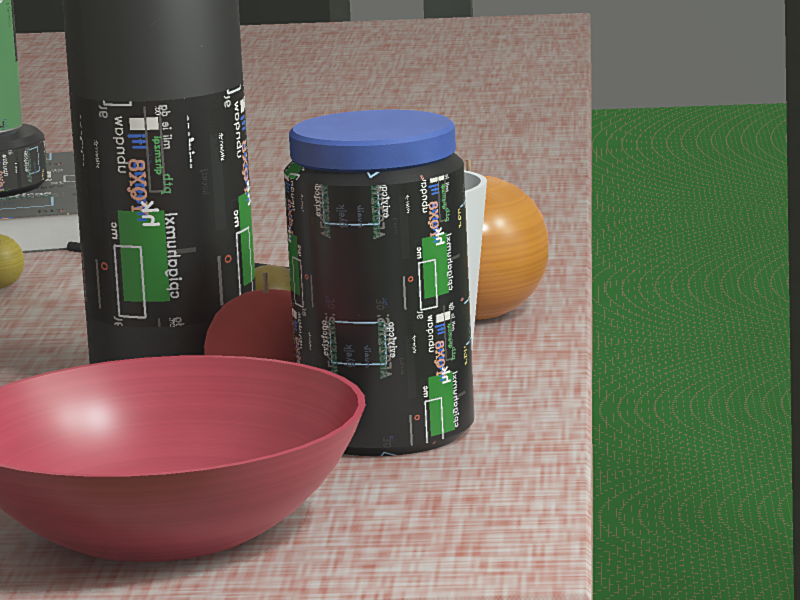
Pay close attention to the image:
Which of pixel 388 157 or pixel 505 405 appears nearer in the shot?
pixel 388 157

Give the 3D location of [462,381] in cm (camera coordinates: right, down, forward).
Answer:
(3.0, 3.9, 144.8)

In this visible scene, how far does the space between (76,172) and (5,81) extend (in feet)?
1.316

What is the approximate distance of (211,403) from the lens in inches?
55.71

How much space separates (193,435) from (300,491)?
0.126m

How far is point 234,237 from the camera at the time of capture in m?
1.542

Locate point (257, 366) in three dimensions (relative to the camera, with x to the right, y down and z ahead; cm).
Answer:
(-6.6, 3.1, 141.1)

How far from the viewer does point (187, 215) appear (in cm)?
152.2

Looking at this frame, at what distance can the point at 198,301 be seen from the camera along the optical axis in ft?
5.033

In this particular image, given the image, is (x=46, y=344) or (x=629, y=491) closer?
(x=46, y=344)

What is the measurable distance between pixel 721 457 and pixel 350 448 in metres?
2.366

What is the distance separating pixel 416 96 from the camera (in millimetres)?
2327

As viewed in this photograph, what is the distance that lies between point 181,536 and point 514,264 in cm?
41.0

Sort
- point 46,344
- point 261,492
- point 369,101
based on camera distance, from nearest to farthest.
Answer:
point 261,492 < point 46,344 < point 369,101

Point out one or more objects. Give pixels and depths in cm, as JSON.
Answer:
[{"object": "jar", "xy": [383, 271], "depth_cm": 141.2}]

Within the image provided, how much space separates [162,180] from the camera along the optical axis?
4.972 feet

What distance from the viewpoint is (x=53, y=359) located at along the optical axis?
1636mm

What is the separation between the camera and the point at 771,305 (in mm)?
4460
